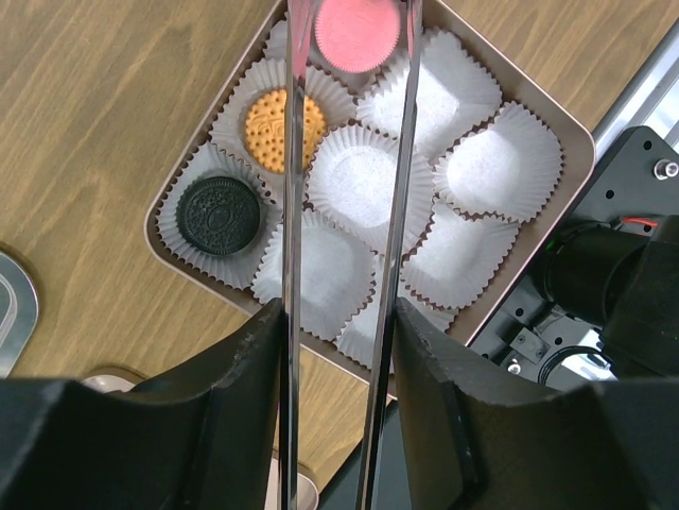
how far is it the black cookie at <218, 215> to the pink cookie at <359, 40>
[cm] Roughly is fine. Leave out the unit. 12
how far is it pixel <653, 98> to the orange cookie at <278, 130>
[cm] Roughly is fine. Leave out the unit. 26
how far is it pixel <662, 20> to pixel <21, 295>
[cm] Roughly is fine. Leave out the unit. 44
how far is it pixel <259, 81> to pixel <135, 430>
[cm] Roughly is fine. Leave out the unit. 22
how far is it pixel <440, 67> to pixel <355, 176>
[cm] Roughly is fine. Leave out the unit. 8
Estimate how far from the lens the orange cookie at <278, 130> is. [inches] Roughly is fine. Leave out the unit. 10
